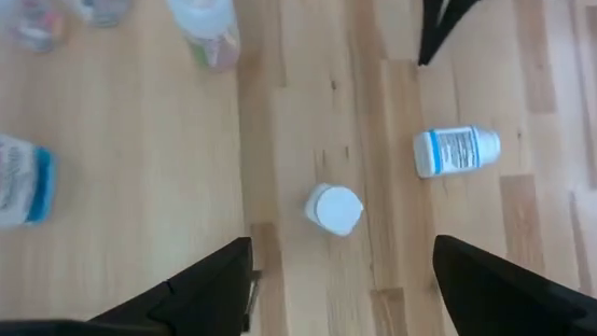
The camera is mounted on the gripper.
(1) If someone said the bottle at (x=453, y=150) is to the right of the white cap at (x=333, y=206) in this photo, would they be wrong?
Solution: no
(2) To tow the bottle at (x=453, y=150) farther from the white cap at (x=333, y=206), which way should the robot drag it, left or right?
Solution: right
